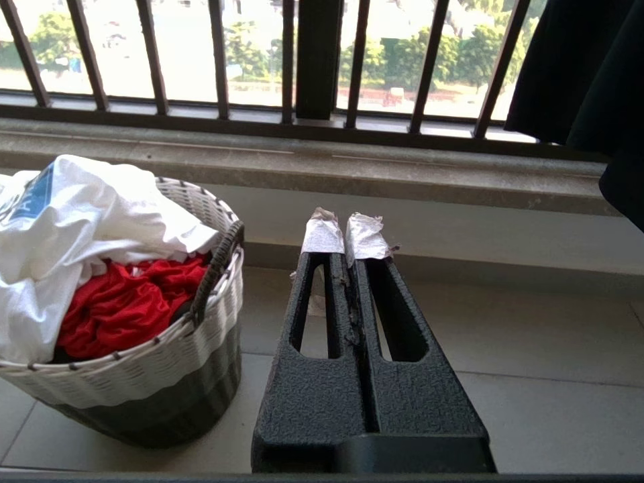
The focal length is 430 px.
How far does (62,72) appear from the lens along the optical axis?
0.88 meters

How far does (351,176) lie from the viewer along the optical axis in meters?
0.84

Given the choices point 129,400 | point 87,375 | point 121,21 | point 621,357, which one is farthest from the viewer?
point 621,357

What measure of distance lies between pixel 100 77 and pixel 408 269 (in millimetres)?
753

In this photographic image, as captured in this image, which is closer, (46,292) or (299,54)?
(46,292)

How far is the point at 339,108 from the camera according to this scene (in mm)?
924

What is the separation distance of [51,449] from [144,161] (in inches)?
20.86

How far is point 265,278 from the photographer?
100.8 cm

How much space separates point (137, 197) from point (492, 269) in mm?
764

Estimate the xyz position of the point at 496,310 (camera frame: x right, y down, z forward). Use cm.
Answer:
(37.7, 14.8, 96.9)

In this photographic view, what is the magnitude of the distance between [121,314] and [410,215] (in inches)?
23.76

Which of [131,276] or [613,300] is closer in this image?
[131,276]

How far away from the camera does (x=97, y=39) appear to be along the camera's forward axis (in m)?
0.82

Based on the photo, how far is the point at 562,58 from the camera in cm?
41.3

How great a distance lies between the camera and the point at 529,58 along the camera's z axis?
0.43m

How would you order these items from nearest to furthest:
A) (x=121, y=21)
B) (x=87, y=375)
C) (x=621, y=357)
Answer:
(x=87, y=375) < (x=121, y=21) < (x=621, y=357)

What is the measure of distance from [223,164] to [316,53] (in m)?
0.27

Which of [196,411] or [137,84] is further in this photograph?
[137,84]

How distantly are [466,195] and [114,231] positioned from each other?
627mm

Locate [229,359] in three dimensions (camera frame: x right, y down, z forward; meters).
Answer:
(-0.144, 0.183, 0.678)

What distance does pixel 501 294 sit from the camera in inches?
39.47

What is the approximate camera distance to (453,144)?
2.879 feet

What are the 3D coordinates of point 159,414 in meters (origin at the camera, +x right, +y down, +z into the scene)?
(-0.226, 0.240, 0.605)
